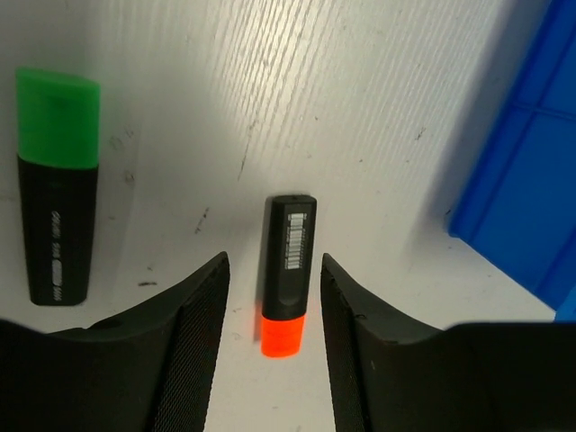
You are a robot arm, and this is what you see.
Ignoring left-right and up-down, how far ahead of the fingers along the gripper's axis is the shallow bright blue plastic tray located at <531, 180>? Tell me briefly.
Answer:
About 5.1 cm along the axis.
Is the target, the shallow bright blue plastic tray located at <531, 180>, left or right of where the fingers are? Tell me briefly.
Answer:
Easy: right.
